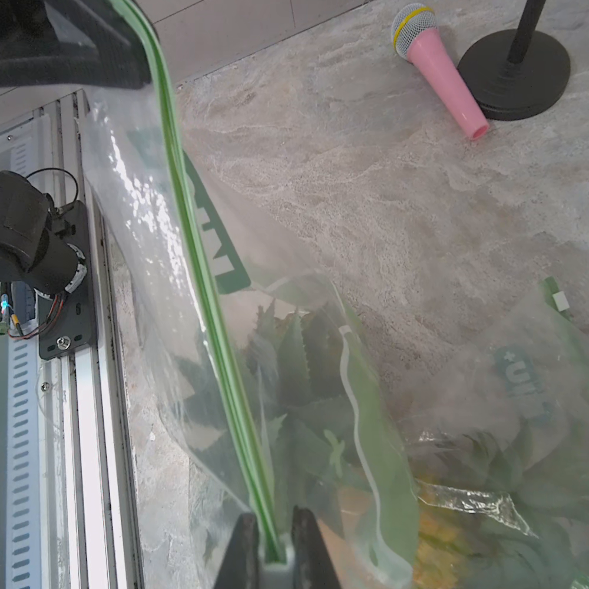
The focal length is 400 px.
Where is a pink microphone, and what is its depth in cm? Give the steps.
Position in the image: (416, 40)
Endpoints: (403, 8), (467, 137)
Size in the image = √((467 − 403)² + (137 − 8)²) = 144 px
Actual size ≈ 16.6 cm
Depth = focal length × actual size ÷ size in the image = 400 × 16.6 ÷ 144 = 46.1 cm
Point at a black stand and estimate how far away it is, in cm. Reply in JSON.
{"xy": [515, 67], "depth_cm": 44.5}
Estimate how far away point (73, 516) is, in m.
0.40
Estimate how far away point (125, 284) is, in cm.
49.3
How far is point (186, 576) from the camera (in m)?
0.36
